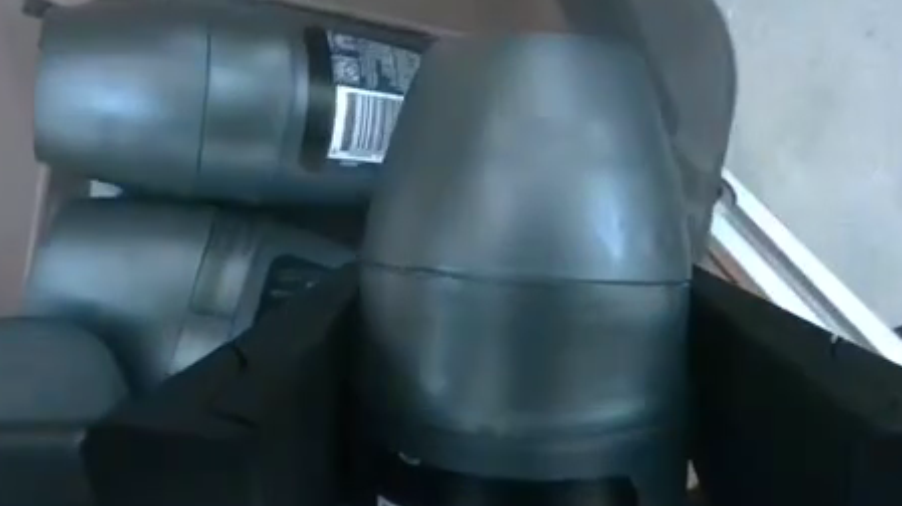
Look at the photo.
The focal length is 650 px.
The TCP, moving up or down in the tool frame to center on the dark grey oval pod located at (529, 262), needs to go 1.7 centimetres up.
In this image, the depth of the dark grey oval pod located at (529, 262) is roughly 7.9 centimetres.
